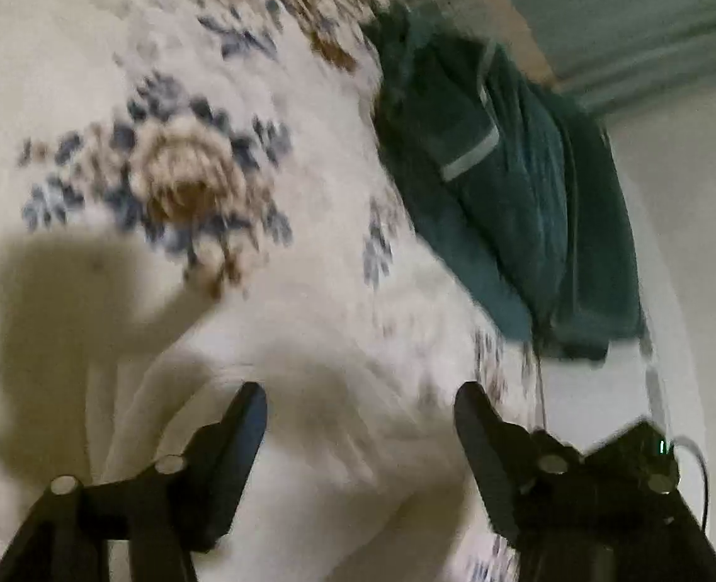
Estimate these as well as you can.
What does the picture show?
A black two-fingered gripper is over pale fabric with a flower pattern, with a bundle of dark green cloth lying nearby.
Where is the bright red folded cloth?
The folded cloth is dark green, not red.
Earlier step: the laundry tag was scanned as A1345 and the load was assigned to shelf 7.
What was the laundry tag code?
The laundry tag code was A1345.
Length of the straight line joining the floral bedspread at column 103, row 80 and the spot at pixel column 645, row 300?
Straight line: 1.255 meters.
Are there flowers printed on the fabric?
Yes, there are.
